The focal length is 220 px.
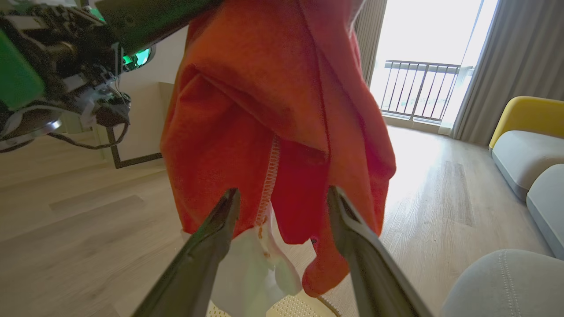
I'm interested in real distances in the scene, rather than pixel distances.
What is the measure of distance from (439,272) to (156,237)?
103.7 cm

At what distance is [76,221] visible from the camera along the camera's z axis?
2.806ft

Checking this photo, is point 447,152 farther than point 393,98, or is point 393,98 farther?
point 393,98

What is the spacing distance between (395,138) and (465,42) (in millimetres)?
1587

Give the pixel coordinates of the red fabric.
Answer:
(264, 110)

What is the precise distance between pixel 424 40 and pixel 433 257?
314.5 cm

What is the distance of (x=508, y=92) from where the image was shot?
247.8 centimetres

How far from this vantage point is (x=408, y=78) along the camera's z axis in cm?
311.1

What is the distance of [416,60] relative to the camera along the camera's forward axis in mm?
2996

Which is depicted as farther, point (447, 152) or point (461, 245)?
point (447, 152)

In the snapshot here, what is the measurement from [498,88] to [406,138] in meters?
1.25

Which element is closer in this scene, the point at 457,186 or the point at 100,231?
the point at 100,231

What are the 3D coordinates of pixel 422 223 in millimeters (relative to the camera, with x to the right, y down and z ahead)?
(674, 314, 1031)

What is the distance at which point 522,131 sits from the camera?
1.82m

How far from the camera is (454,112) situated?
291.0 cm

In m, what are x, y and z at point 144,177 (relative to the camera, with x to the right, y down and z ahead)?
(-0.778, 0.112, 1.232)

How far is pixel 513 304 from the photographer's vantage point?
0.31 m

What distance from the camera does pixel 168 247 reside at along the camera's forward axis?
76.6cm
